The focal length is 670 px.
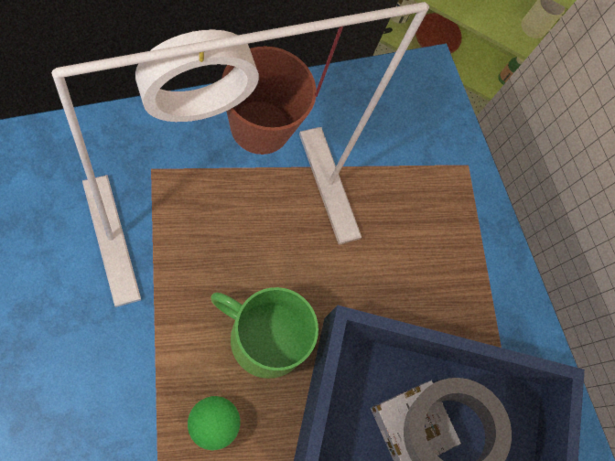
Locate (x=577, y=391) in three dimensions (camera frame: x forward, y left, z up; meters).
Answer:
(0.763, -0.309, -0.184)

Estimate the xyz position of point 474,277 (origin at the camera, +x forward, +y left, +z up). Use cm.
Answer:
(86.8, -21.7, -6.1)

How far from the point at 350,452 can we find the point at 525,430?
0.221 m

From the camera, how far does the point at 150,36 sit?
1012 mm

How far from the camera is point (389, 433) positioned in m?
0.754

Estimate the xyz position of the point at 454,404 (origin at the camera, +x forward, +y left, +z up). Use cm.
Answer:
(80.7, -17.8, -21.1)

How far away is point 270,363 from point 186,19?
53.5 centimetres

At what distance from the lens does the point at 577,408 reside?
75.6 centimetres

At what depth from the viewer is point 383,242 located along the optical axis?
0.862 metres

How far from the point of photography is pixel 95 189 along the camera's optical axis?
2.104 ft

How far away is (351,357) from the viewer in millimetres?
803

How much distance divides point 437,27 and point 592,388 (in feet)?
4.336

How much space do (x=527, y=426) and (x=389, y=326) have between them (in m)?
0.230

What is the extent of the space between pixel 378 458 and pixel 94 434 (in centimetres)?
31.8

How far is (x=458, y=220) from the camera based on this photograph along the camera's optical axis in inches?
35.05

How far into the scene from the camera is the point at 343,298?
82.8cm

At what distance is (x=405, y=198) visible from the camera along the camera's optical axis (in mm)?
888

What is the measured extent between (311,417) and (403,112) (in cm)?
44.1
